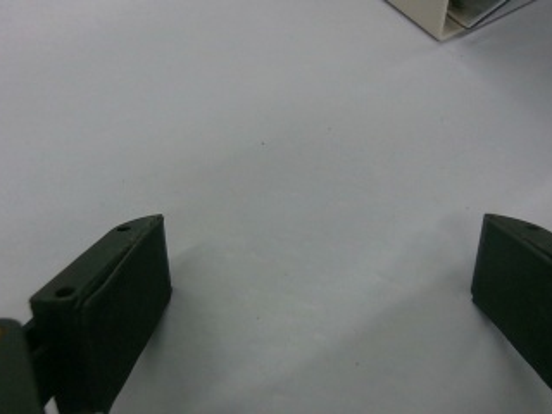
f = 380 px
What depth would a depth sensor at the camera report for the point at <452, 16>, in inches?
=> ~7.6 inches
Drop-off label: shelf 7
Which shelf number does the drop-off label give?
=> The label gives shelf 7.
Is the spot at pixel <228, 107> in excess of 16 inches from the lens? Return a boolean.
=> False
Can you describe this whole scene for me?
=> The two dark fingers of a gripper reach in from the left and right sides, with a plain, pale grey surface between them. Part of a light-coloured object with thin walls shows at the top right. The rest of the surface is empty apart from a few tiny specks and some soft shadows.
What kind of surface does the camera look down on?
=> It looks down on a smooth, plain, light grey or whitish surface.
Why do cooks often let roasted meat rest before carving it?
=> Resting helps the meat hold on to its juices, so less runs out when it is cut.
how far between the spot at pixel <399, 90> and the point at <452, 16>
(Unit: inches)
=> ~2.4 inches
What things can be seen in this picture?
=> There are two dark gripper fingers and part of a beige, thin-walled object on a pale surface.
